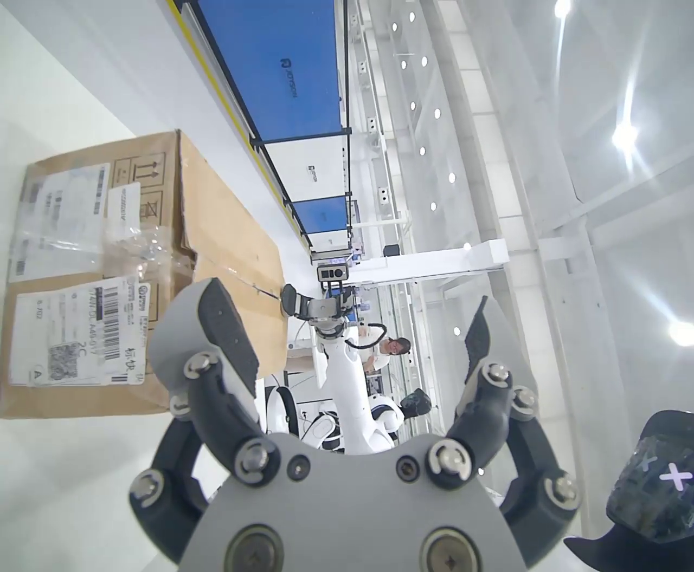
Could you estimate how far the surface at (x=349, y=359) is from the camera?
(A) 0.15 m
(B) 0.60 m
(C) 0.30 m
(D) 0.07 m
(B) 0.60 m
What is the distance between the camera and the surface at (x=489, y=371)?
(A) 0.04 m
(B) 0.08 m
(B) 0.08 m
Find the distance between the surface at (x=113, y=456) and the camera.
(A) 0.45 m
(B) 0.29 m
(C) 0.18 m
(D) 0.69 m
(B) 0.29 m
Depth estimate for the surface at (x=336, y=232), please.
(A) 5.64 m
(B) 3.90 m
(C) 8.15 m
(A) 5.64 m
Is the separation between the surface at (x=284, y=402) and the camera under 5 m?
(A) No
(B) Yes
(B) Yes
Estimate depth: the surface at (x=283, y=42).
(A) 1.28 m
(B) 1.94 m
(B) 1.94 m
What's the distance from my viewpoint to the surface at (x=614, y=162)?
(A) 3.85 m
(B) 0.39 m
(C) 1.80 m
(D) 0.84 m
(A) 3.85 m
